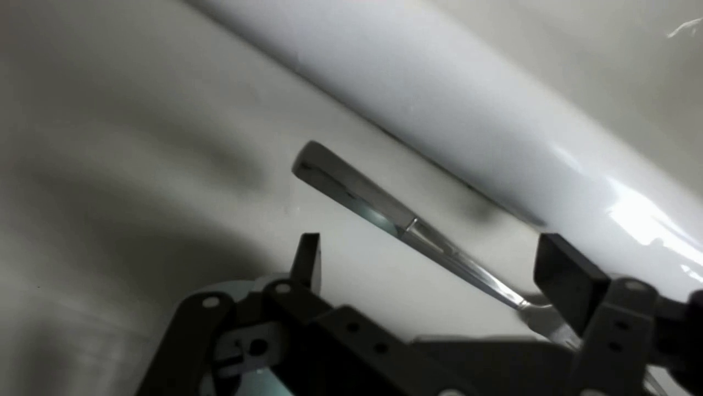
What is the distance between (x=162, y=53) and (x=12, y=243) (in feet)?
0.54

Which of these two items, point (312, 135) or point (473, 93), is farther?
point (312, 135)

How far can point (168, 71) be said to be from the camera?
16.3 centimetres

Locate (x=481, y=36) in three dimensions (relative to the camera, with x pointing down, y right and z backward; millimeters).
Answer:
(-56, 44, -138)

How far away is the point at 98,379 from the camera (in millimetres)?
295

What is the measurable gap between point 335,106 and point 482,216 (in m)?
0.08

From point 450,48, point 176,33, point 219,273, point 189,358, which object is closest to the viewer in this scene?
point 189,358

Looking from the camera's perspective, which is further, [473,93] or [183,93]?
[183,93]

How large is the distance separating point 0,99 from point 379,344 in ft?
0.68

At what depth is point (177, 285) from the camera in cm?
23.0

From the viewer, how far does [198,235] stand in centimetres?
20.6

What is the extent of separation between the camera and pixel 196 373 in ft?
0.27

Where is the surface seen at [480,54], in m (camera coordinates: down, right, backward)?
(-0.049, 0.042, -0.134)

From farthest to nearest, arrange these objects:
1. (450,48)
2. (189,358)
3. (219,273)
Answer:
(219,273) → (450,48) → (189,358)

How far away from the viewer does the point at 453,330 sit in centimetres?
21.1

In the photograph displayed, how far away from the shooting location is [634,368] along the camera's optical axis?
0.252 ft

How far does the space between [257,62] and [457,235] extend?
111 mm

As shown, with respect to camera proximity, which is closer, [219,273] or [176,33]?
[176,33]

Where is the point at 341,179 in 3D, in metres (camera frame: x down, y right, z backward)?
(-0.009, -0.006, -0.175)

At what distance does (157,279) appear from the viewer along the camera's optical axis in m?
0.23

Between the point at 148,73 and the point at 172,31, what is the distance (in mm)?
22

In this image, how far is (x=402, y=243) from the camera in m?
0.19

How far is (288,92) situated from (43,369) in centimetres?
29.8
